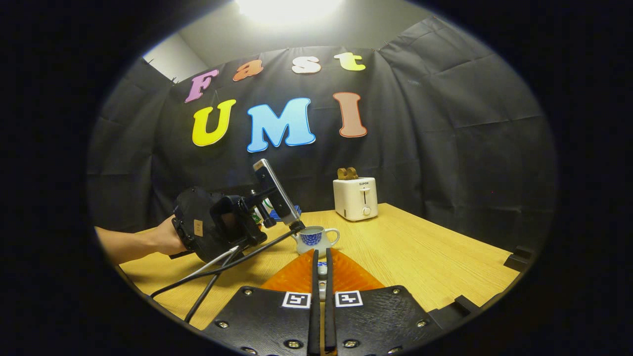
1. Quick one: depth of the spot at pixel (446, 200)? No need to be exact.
approximately 48 cm
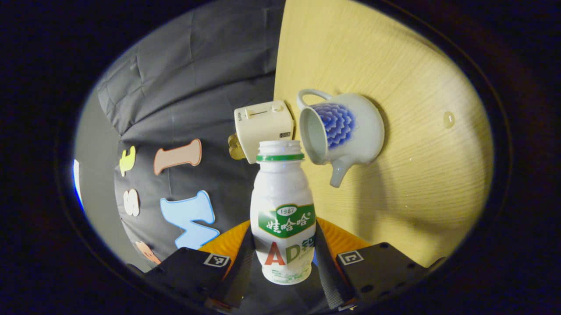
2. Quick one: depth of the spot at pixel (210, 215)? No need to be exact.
approximately 47 cm
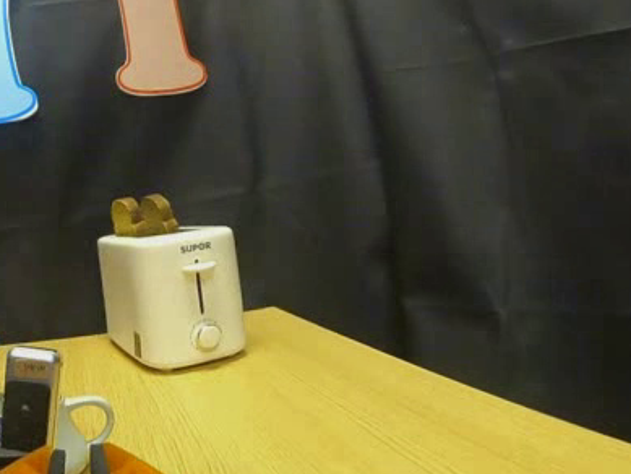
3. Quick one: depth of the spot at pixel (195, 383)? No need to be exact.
approximately 48 cm
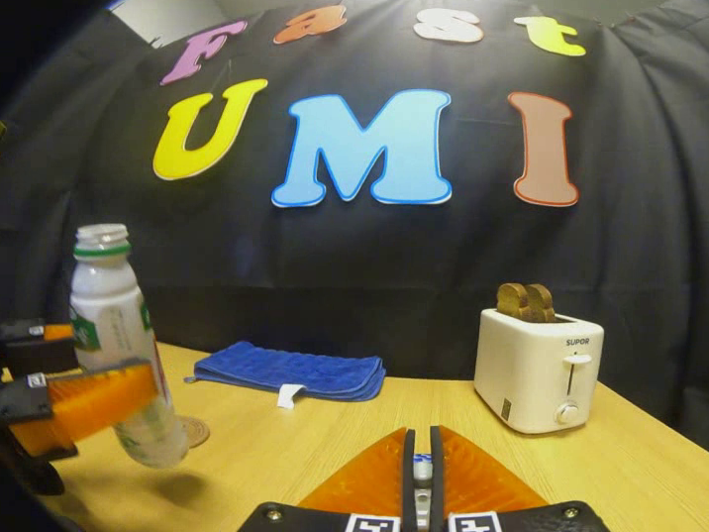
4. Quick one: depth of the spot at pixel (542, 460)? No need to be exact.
approximately 23 cm
